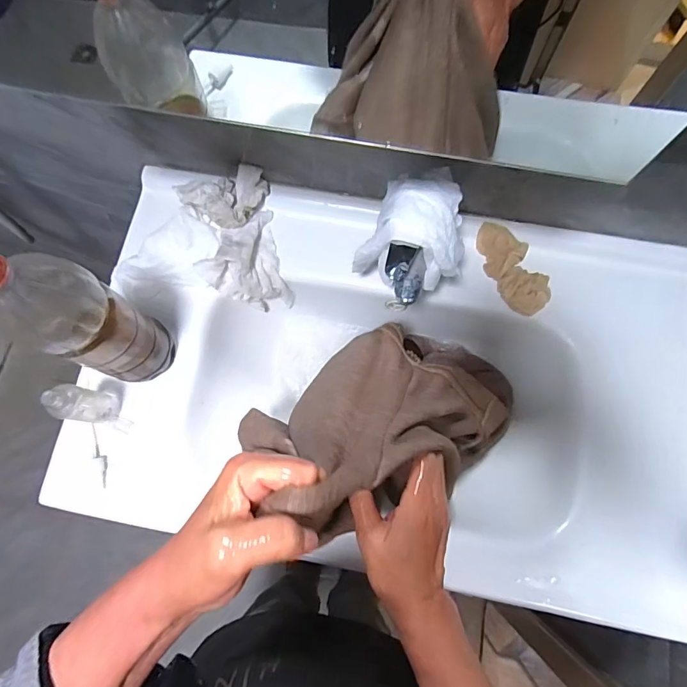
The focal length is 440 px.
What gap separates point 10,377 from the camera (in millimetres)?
1388

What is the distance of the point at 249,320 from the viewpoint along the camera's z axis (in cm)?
64.6

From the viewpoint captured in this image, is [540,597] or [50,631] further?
[540,597]

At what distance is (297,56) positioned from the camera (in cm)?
160.1

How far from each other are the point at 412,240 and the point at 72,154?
1.762 feet

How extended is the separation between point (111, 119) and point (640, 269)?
736 mm

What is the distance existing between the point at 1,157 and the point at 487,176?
0.766 metres

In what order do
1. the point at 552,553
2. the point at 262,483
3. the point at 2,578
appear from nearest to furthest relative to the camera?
the point at 262,483
the point at 552,553
the point at 2,578

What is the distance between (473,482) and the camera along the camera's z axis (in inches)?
23.86

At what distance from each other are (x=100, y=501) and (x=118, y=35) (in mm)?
514

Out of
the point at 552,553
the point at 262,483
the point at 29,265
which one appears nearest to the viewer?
the point at 262,483

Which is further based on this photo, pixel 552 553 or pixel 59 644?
pixel 552 553

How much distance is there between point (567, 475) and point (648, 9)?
1526 mm

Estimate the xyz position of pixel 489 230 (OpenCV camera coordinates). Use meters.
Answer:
(0.199, -0.154, 0.595)

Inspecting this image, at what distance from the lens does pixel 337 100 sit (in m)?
0.581

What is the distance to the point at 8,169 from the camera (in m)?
0.755

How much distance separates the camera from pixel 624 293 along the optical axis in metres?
0.618

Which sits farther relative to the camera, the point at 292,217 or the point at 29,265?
the point at 292,217

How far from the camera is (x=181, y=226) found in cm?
60.7

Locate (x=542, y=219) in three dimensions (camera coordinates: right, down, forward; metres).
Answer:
(0.261, -0.164, 0.576)

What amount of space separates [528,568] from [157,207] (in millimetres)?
699

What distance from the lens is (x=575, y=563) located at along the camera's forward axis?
0.522 m

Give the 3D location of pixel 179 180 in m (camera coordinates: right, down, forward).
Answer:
(-0.237, -0.236, 0.633)
